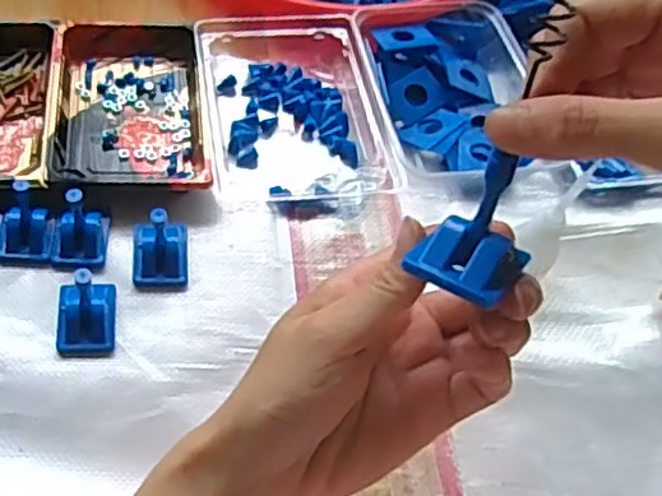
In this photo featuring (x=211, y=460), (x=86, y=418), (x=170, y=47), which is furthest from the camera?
(x=170, y=47)

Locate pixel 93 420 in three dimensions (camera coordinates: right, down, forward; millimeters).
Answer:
(-131, 94, 404)

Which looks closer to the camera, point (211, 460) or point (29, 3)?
point (211, 460)

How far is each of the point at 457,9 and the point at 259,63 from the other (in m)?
0.153

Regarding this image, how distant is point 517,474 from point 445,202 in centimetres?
18.4

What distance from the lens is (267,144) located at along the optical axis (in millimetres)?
550

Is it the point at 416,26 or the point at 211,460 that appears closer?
the point at 211,460

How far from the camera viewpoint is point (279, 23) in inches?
24.01

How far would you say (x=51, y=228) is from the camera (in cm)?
45.5

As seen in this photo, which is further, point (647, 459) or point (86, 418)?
point (647, 459)

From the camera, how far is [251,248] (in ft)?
1.607

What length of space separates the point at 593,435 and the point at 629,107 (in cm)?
26.4

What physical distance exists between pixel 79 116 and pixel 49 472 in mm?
255

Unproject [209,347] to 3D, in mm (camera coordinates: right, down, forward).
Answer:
(-72, 57, 439)

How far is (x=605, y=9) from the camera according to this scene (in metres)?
0.262

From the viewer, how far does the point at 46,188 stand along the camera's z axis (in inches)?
18.23

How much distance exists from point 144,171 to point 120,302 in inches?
4.05

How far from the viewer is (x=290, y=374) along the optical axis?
0.293 meters

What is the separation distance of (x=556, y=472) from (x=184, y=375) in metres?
0.204

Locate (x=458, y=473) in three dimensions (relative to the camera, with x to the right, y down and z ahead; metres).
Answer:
(0.062, 0.118, 0.428)

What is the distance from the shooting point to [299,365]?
294 millimetres

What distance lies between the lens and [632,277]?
20.68 inches

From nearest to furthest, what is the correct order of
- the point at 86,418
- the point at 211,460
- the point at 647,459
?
the point at 211,460 < the point at 86,418 < the point at 647,459
